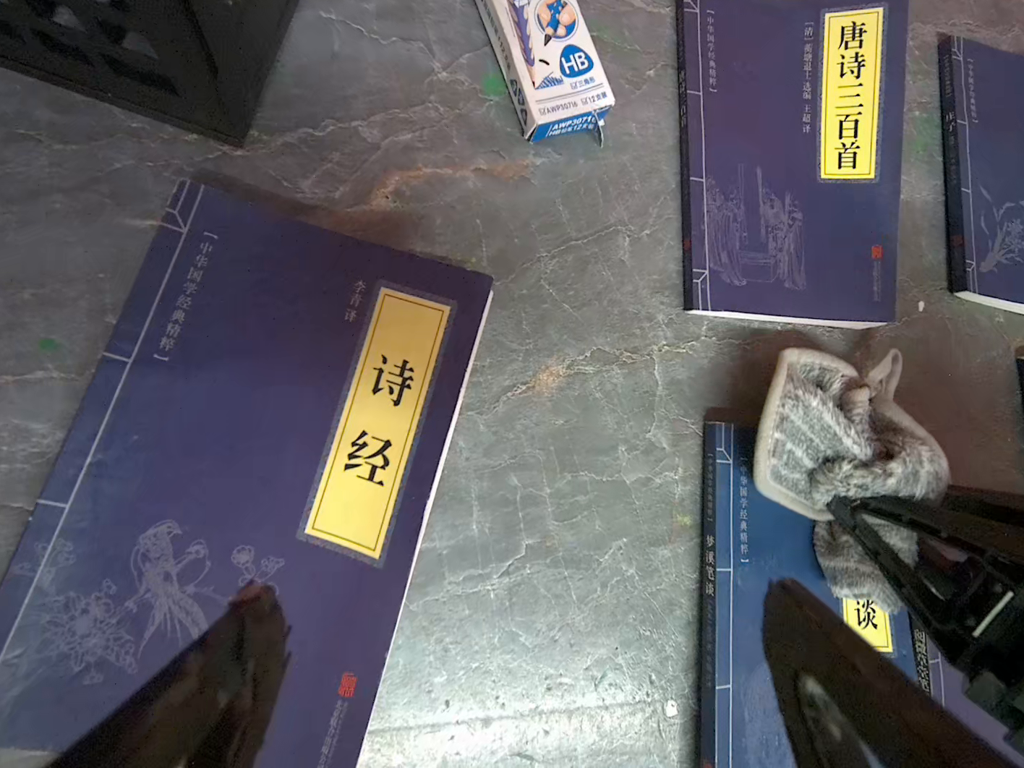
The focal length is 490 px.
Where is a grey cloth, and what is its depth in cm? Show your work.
Location: (841, 444)
Endpoints: (757, 442), (942, 495)
Span in the image = √((942 - 757)² + (495 - 442)²) = 192 px
Physical span ≈ 9.4 cm
Distance = focal length · physical span / span in the image = 490 · 9.4 / 192 = 24.0 cm
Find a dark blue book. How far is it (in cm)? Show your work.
Location: (257, 440)
Endpoints: (57, 458), (410, 571)
Span in the image = √((410 - 57)² + (571 - 458)²) = 371 px
Physical span ≈ 12.6 cm
Distance = focal length · physical span / span in the image = 490 · 12.6 / 371 = 16.6 cm
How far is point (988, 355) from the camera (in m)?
0.34
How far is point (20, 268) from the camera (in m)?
0.18
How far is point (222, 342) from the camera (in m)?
0.18
